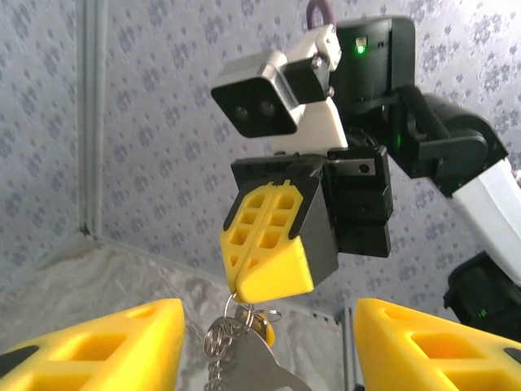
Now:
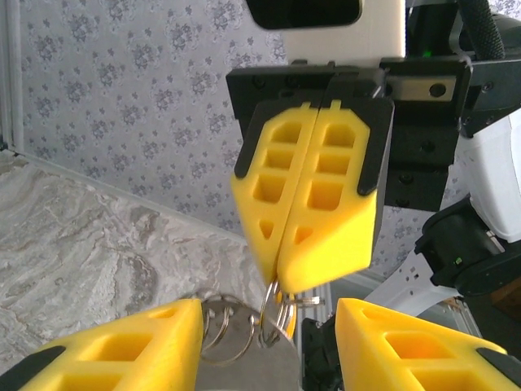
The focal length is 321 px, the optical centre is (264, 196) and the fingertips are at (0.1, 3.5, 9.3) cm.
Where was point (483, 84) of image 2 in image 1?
[438, 157]
